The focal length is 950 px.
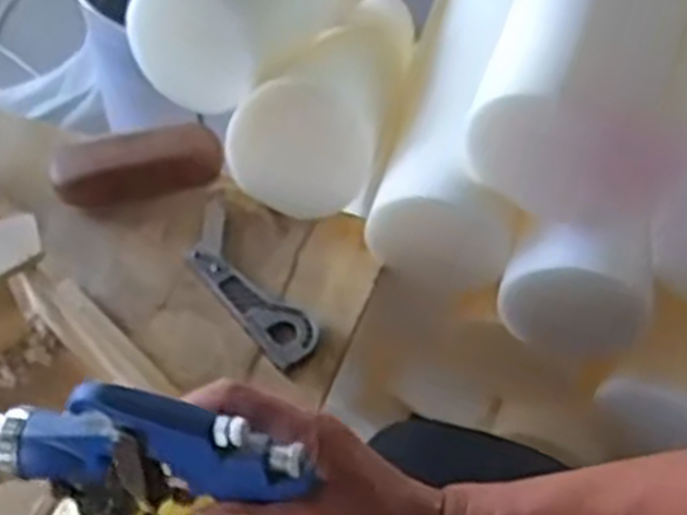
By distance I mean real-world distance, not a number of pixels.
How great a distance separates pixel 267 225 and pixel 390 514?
48.6cm

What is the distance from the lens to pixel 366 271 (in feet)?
2.860

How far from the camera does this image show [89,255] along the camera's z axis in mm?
862

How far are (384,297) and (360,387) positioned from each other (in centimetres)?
20.4

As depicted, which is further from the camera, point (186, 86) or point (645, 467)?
point (186, 86)

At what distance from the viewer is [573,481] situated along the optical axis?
459mm

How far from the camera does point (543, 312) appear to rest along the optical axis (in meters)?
0.820

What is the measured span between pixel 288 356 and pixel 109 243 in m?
0.204

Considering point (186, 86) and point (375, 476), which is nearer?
point (375, 476)

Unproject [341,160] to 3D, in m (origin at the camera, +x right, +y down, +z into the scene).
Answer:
(-0.002, -0.088, 0.866)

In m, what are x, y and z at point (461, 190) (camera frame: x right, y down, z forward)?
(0.098, -0.056, 0.784)

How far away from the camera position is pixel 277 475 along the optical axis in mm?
418

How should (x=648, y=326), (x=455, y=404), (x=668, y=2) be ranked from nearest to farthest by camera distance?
(x=648, y=326) → (x=455, y=404) → (x=668, y=2)

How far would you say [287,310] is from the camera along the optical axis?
832mm

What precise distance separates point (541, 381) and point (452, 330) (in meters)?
0.104

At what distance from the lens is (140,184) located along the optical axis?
904 mm

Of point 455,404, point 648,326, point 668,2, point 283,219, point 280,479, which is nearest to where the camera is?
point 280,479

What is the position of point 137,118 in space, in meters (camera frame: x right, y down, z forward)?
(-0.250, -0.170, 1.179)

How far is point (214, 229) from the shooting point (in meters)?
0.883

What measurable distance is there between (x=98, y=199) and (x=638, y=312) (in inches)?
19.70

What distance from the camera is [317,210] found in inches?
34.56

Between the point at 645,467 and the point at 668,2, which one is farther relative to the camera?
the point at 668,2

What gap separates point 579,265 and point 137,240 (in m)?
0.399
